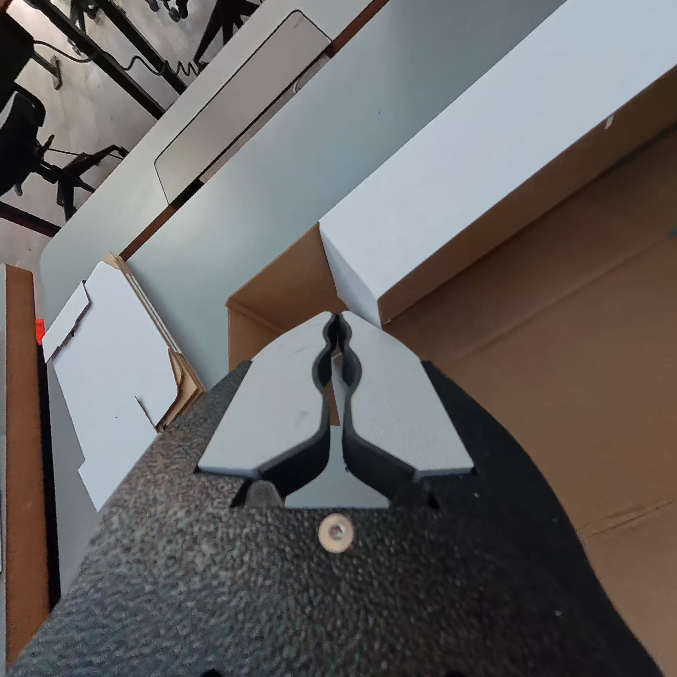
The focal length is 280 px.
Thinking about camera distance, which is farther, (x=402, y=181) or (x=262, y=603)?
(x=402, y=181)

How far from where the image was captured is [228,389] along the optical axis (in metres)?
0.083

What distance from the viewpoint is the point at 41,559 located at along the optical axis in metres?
0.304

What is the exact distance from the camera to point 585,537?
0.469 feet

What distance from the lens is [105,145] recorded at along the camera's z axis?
2.072 metres

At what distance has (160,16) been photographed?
2.138 metres

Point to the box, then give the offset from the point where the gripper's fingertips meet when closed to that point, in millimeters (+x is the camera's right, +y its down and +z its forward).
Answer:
(476, 176), offset (48, -45, -46)

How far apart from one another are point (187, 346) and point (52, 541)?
0.279 m

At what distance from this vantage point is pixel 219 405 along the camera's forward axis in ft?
0.256

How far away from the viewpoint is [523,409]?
6.48 inches

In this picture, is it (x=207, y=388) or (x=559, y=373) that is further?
(x=207, y=388)

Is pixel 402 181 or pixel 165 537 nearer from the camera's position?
pixel 165 537

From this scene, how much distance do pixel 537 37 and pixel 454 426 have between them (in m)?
0.138

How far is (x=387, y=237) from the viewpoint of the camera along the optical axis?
0.346ft

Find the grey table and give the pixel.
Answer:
(274,146)

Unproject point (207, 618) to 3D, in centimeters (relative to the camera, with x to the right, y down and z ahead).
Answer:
(-1.8, 3.9, 4.0)

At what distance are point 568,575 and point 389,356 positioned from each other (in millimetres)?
63

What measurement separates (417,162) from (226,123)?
0.340 meters

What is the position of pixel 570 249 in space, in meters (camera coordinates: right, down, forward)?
(0.140, -0.054, 0.171)
